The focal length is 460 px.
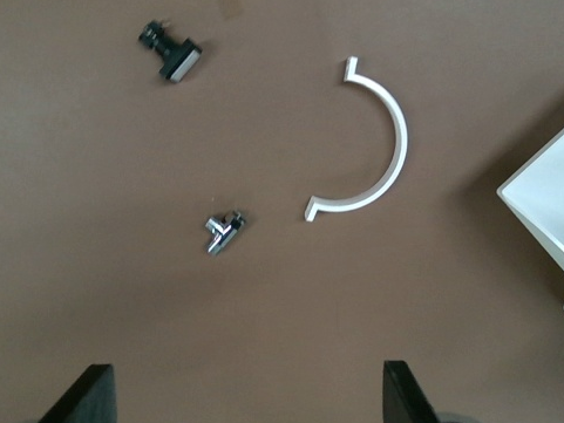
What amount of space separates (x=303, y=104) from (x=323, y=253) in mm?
186

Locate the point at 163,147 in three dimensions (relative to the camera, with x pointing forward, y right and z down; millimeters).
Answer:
(538, -141, -77)

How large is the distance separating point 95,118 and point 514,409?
0.677m

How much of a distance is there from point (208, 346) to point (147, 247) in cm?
15.5

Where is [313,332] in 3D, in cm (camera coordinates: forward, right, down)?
(60.3, 4.2, 15.9)

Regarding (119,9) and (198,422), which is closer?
(119,9)

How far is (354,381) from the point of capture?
0.623 m

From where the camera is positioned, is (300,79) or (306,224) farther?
(306,224)

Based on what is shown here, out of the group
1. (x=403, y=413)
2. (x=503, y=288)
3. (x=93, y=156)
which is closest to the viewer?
(x=403, y=413)

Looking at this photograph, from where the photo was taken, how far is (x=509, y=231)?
1.893 ft

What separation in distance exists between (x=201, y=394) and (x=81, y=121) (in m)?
0.387

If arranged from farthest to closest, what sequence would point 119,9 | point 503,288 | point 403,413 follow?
point 503,288 > point 119,9 > point 403,413

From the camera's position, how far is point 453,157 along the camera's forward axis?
1.810 ft

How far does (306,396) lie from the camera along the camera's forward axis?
626 millimetres

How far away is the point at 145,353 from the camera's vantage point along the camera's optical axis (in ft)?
1.980

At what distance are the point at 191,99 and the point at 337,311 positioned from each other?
32.3 centimetres

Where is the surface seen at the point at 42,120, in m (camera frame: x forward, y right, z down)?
(0.526, -0.281, -0.107)

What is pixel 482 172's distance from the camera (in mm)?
558

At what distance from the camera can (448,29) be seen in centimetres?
51.5

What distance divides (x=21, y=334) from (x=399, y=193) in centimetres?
51.9

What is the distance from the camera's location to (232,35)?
1.673 ft

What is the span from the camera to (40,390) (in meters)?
0.613

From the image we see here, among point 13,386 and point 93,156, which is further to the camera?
point 13,386
